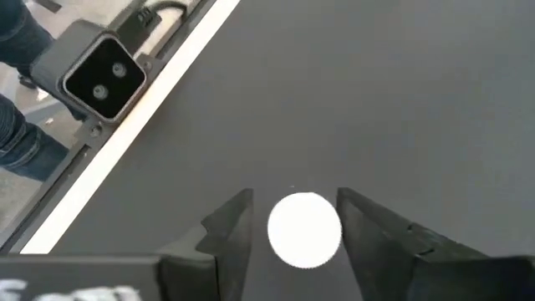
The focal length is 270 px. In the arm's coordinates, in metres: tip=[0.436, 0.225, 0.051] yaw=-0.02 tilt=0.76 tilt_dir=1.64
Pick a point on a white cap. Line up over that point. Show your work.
White cap: at (304, 230)
Where the gripper would land: (294, 198)
Gap right in the picture ≈ 0.003 m
Gap up in the picture ≈ -0.013 m
Picture right, in the arm's axes = (cos(yaw), sin(yaw)) = (cos(-0.02), sin(-0.02)) = (1.000, -0.020)
Picture up, in the arm's axes = (-sin(yaw), cos(yaw)) = (0.020, 1.000)
Move = gap right × picture right + gap up × picture up = 0.003 × (1.000, -0.020) + (-0.013) × (0.020, 1.000) = (0.003, -0.013) m
Goal = tip + move = (0.436, 0.225) + (0.003, -0.013) = (0.439, 0.212) m
Distance to move = √(0.003² + (-0.013)²) = 0.013 m
Lined up before the move (within 0.02 m)? 0.013 < 0.02, so yes
